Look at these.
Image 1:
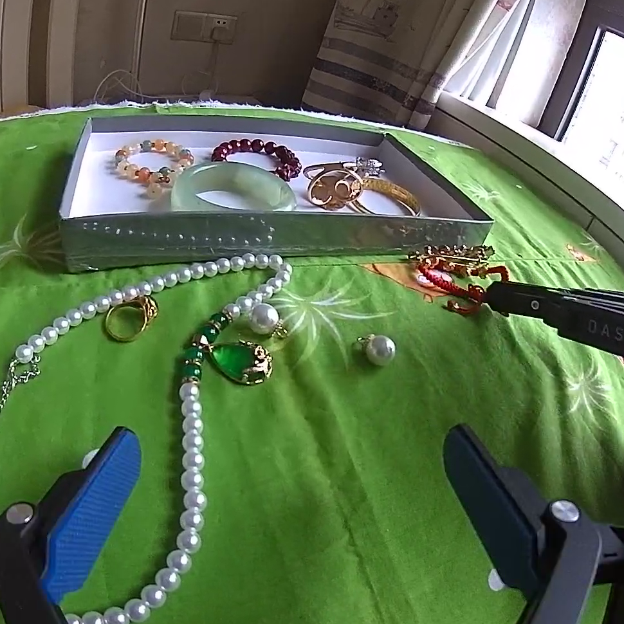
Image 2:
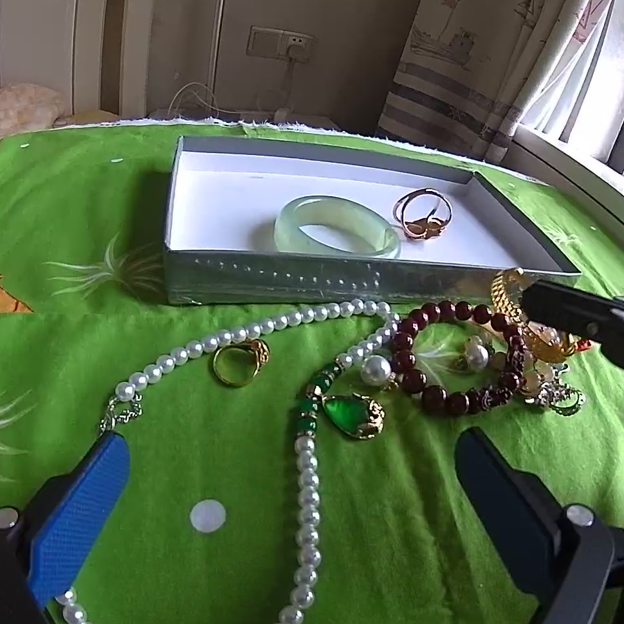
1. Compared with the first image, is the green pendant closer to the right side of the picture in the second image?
Yes.
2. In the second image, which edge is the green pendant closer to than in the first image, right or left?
Right.
